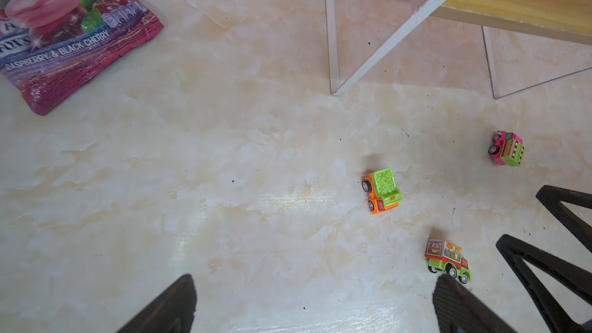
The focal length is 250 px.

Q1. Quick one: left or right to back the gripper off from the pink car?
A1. left

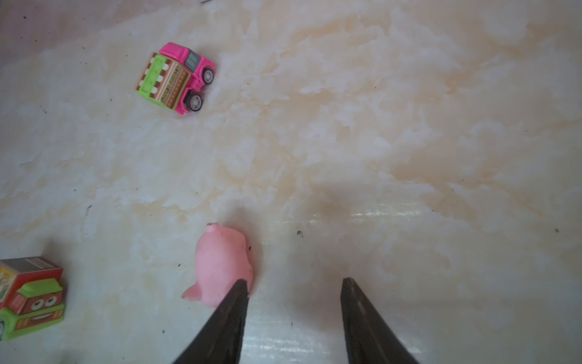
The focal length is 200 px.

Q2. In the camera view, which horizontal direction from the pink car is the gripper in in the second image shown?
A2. right

